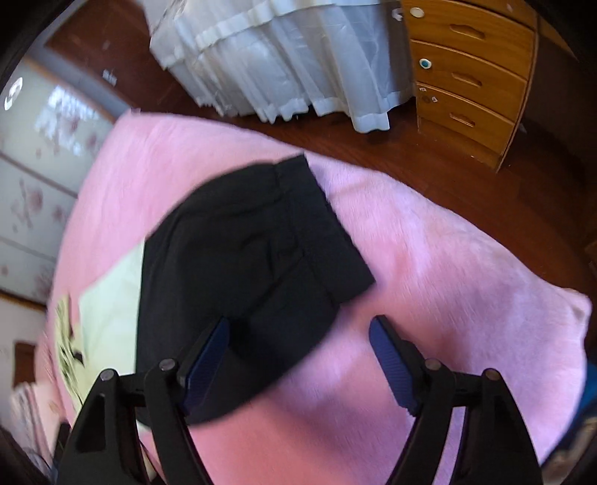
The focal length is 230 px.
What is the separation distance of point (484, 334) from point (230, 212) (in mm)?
161

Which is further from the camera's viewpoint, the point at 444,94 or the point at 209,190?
the point at 444,94

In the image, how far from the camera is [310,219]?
122 mm

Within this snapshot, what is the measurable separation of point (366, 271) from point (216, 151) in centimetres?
18.8

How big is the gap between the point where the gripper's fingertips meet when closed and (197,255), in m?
0.076

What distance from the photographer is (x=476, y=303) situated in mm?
90

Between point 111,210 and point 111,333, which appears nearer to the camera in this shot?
point 111,333

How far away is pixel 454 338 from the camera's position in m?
0.090

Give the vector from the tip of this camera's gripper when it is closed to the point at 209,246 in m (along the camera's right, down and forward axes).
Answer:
(-0.057, -0.043, 0.005)

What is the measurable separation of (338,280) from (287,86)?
902 millimetres

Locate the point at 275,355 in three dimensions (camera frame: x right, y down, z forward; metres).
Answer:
(-0.012, 0.051, 0.110)

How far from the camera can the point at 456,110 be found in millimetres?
441

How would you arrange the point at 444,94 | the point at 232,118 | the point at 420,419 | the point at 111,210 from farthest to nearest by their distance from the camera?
the point at 232,118 → the point at 444,94 → the point at 111,210 → the point at 420,419

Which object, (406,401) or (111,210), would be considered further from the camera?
(111,210)

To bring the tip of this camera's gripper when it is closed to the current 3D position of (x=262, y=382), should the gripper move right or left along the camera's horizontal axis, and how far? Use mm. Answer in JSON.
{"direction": "left", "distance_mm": 21}

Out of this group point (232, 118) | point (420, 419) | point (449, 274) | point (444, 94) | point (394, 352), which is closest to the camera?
point (420, 419)

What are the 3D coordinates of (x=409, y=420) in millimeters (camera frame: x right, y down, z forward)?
(54, 80, 82)

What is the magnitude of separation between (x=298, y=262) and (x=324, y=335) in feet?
0.127

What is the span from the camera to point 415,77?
17.16 inches

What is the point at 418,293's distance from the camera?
0.340ft

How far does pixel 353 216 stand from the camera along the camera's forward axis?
12.9cm

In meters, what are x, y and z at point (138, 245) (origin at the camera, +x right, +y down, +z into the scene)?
(-0.176, -0.013, 0.206)

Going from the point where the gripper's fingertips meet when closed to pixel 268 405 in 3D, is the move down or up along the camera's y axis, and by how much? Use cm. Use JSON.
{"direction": "down", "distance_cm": 4.6}

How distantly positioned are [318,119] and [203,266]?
98.6 cm

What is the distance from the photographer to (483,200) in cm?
53.9

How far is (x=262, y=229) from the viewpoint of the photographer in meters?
0.126

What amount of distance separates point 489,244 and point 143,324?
271mm
